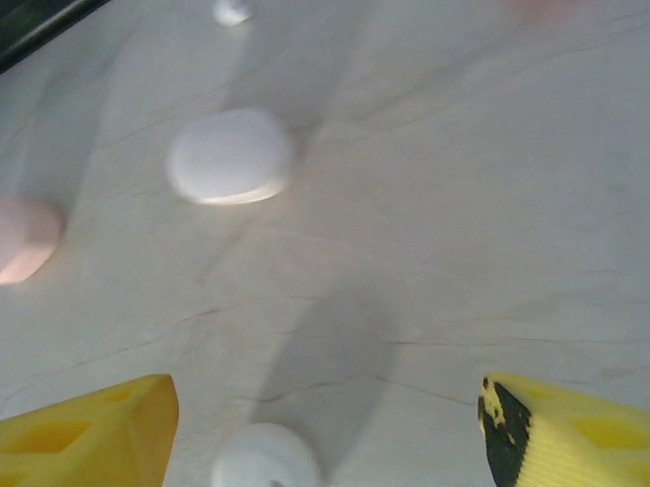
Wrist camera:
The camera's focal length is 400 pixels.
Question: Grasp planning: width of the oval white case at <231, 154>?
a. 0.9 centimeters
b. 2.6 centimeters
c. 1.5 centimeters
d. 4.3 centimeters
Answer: d. 4.3 centimeters

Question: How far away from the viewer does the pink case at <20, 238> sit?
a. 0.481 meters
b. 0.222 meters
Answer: b. 0.222 meters

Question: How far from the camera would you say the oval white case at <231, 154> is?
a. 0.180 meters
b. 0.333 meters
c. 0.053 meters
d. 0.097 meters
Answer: a. 0.180 meters

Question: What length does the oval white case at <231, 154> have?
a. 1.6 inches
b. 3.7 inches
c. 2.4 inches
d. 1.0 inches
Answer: c. 2.4 inches

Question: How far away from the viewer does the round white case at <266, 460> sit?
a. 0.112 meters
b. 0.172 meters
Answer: b. 0.172 meters

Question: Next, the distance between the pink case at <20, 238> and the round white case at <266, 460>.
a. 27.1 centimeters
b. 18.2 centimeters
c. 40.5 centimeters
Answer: b. 18.2 centimeters

